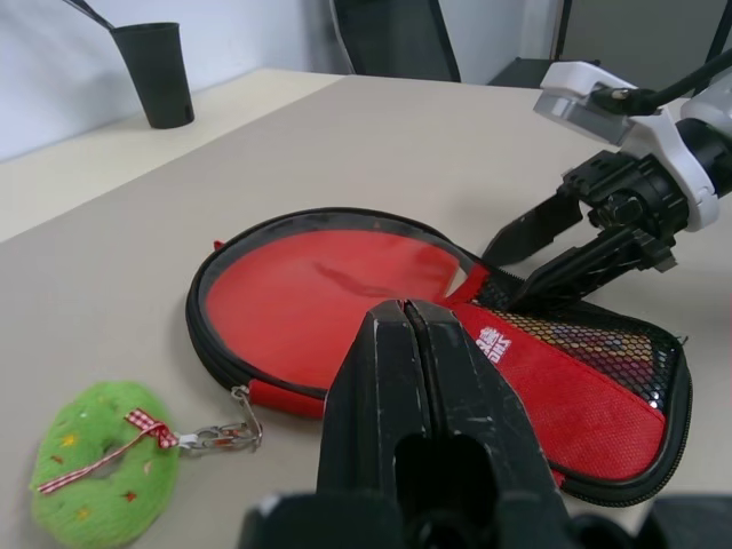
Q1. Along the viewing direction, how far away is pixel (474,312)? Reply in plain English.
A1. Pixel (474,312) is at a depth of 8.9 in.

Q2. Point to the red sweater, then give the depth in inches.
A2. This photo doesn't show any red sweater.

Q3. i need the depth for pixel (153,172)
Reply in plain English.
A3. The distance from the camera to pixel (153,172) comes out to 19.6 in.

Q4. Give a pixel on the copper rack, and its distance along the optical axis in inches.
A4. This image doesn't seem to have a copper rack in it.

